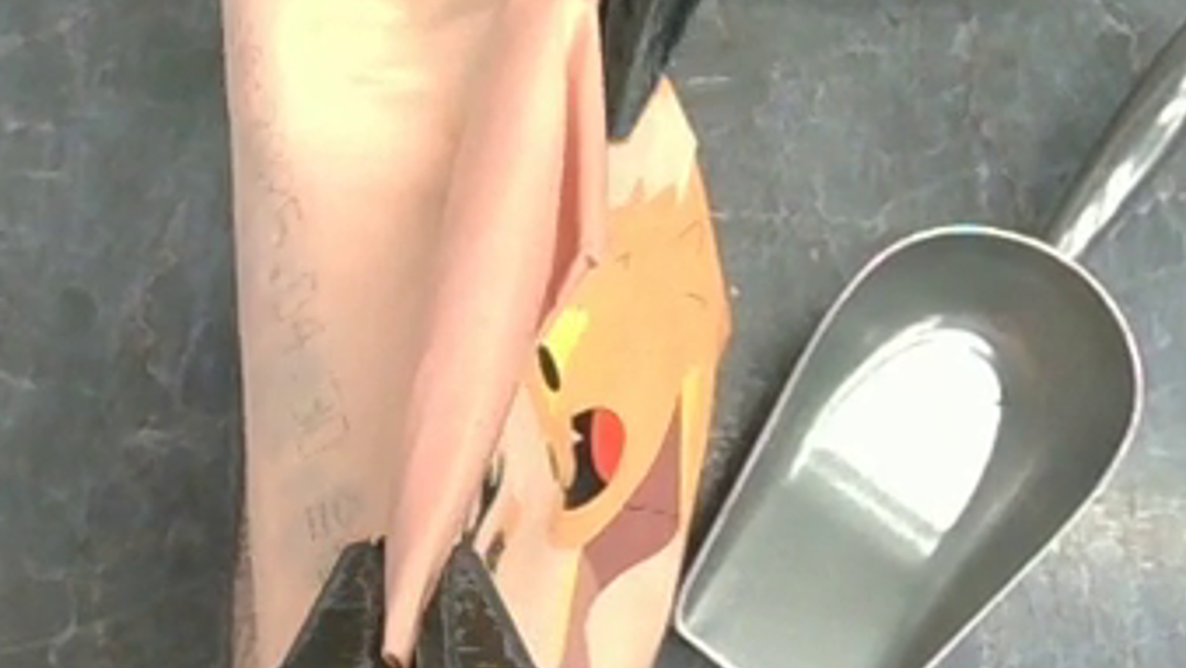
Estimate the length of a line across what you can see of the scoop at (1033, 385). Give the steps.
Real span ≈ 8.0 cm
Edge pixels: (882, 252), (1119, 460)
Span in the image = sqrt((1119 - 882)^2 + (460 - 252)^2) = 315 px
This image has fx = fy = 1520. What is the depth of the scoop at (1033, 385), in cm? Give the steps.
Depth = focal length * real span / span in the image = 1520 * 8.0 / 315 = 38.6 cm
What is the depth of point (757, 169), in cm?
44.3
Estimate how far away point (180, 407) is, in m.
0.43
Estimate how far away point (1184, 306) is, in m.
0.43
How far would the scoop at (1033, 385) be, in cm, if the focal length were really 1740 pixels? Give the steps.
Depth = focal length * real span / span in the image = 1740 * 8.0 / 315 = 44.2 cm
